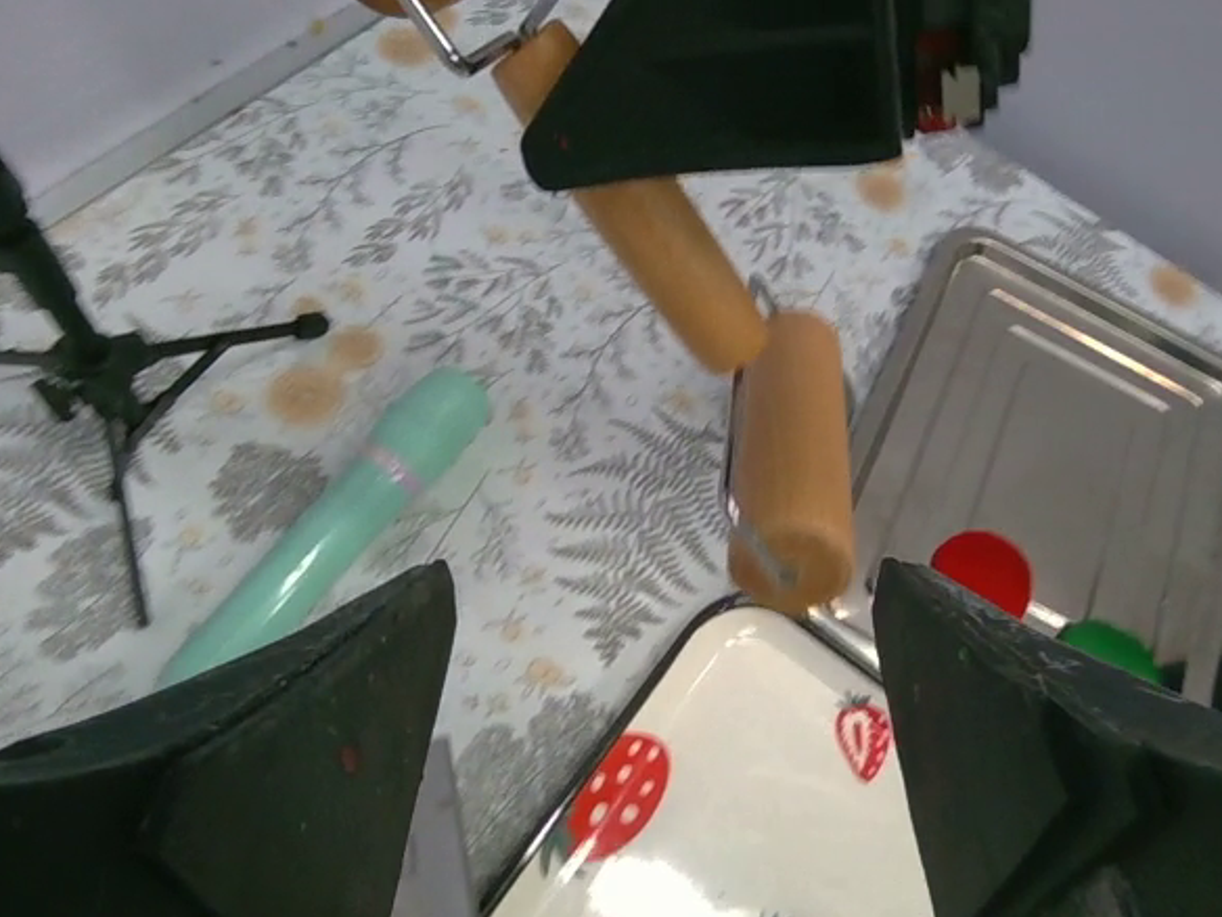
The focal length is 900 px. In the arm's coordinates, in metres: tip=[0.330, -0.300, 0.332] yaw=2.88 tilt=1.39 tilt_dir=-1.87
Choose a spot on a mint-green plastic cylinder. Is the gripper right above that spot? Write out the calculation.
Mint-green plastic cylinder: pixel (329, 534)
Spot straight below the gripper: (527, 835)
Offset right in the picture ≈ -0.108 m
Offset up in the picture ≈ 0.128 m
Picture right, in the arm's axes = (cos(yaw), sin(yaw)) = (cos(2.88), sin(2.88)) = (-0.966, 0.259)
Picture up, in the arm's axes = (-sin(yaw), cos(yaw)) = (-0.259, -0.966)
Move = offset right · picture right + offset up · picture up = -0.108 · (-0.966, 0.259) + 0.128 · (-0.259, -0.966) = (0.071, -0.152) m
Target = tip + move = (0.330, -0.300) + (0.071, -0.152) = (0.401, -0.452) m
Length of the move = √(0.071² + (-0.152)²) = 0.168 m
Lined up (within 0.02 m)? 0.168 ≥ 0.02, so no
